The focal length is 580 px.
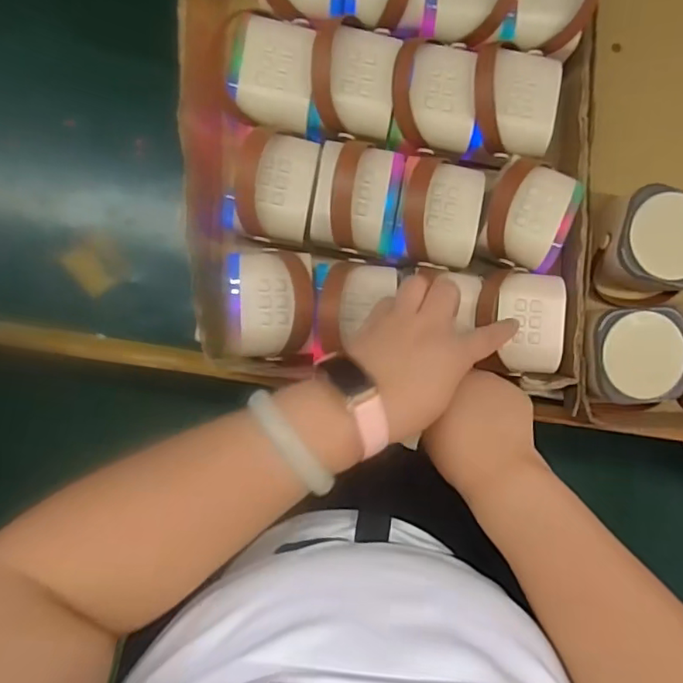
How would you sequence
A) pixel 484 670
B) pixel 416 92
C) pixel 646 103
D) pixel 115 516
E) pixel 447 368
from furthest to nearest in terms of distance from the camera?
pixel 646 103 → pixel 416 92 → pixel 447 368 → pixel 115 516 → pixel 484 670

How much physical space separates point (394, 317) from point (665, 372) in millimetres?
285

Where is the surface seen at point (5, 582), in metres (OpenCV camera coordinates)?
(-0.159, 0.114, 0.294)

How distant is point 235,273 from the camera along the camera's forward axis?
1.557ft

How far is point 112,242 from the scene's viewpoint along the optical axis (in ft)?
1.861

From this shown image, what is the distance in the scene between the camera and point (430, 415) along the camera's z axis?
0.379 metres

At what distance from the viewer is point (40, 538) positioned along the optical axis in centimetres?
30.8

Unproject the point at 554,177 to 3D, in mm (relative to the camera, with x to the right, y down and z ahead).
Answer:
(182, -140, 474)

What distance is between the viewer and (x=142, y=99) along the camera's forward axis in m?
0.628

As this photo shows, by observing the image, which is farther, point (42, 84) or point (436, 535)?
point (42, 84)

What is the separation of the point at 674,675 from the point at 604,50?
541 mm

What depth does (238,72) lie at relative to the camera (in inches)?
18.57

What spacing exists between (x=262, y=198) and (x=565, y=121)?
0.990 ft

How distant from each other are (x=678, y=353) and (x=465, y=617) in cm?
33.0

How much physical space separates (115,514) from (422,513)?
201mm

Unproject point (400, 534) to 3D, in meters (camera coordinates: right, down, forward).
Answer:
(0.043, 0.135, 0.409)

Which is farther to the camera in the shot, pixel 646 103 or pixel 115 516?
pixel 646 103

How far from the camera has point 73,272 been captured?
1.891 feet

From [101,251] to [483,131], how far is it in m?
0.369

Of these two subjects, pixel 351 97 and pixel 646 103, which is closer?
pixel 351 97

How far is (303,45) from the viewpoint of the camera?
1.527 feet

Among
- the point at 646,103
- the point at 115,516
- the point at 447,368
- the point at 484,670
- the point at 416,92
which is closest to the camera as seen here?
the point at 484,670

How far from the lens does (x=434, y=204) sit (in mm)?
474
